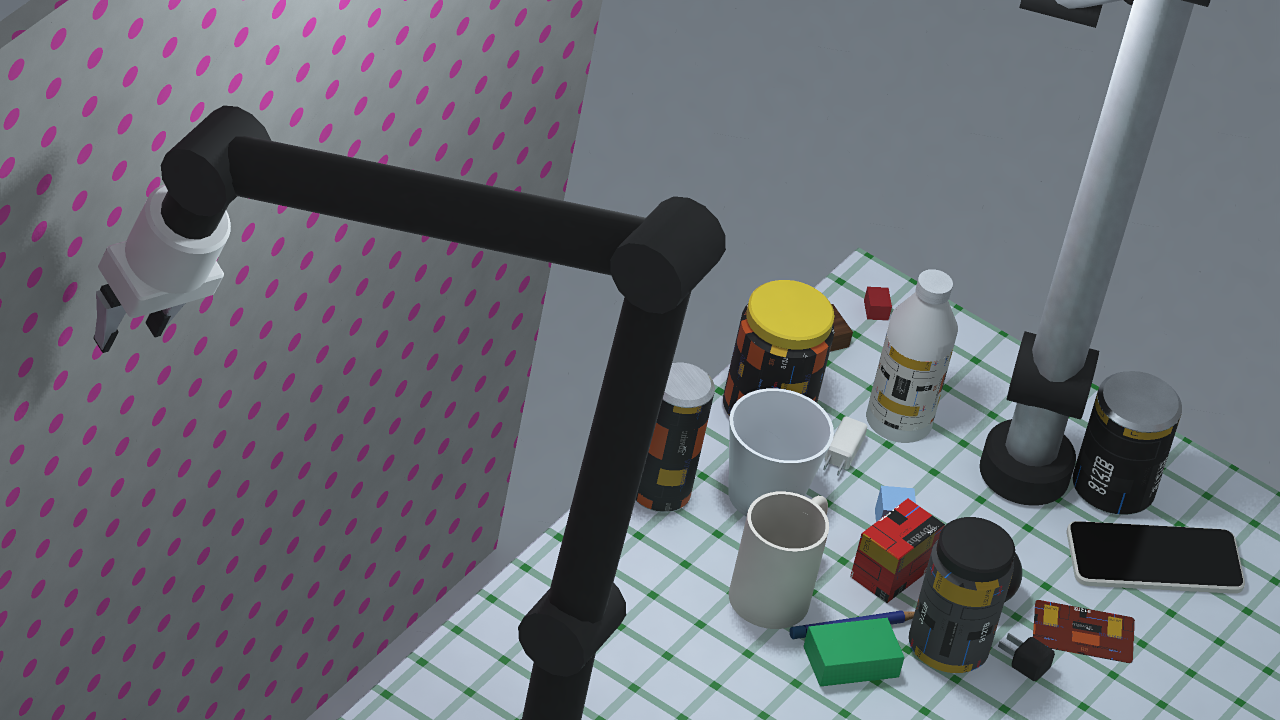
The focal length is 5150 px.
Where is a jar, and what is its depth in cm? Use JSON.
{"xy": [781, 342], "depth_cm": 437.8}
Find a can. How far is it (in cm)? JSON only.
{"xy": [677, 439], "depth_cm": 430.6}
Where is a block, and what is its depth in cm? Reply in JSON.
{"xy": [877, 303], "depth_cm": 457.9}
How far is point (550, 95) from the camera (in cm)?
471.0
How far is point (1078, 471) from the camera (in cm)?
445.4
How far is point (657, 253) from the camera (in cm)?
368.7
